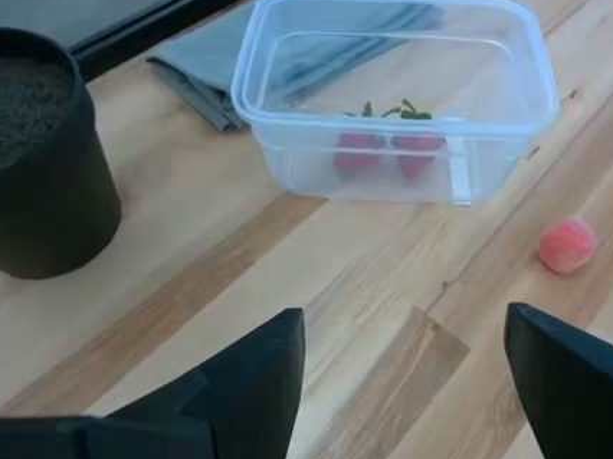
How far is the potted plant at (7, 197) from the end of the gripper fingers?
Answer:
Roughly 20.4 cm.
